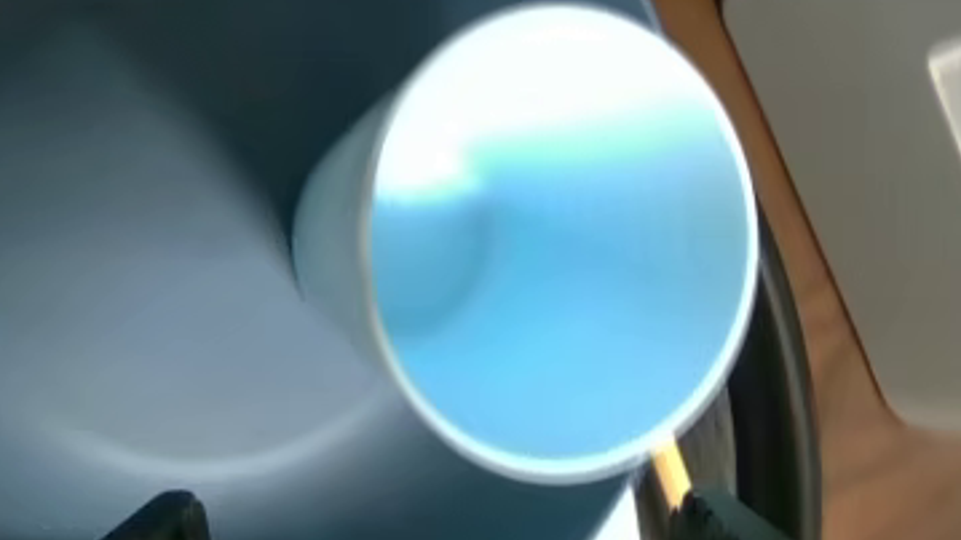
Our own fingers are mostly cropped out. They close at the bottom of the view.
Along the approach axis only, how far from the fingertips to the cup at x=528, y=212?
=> Approx. 120 mm
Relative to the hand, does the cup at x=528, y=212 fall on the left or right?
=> Right
